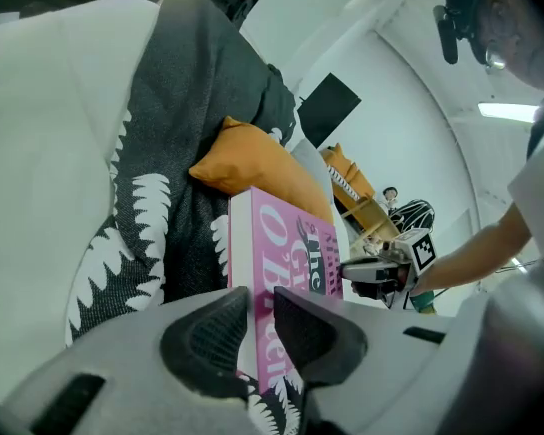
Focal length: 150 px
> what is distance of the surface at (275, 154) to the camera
~25.0 centimetres
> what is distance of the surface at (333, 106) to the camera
~118.6 centimetres
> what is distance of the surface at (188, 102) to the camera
~16.8 centimetres
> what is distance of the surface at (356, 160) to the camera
~230.8 centimetres
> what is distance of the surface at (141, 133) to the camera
~12.9 centimetres
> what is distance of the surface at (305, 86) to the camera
~161.3 centimetres
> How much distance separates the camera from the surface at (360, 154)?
~225.1 centimetres
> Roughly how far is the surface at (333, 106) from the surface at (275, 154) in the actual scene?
~144.2 centimetres
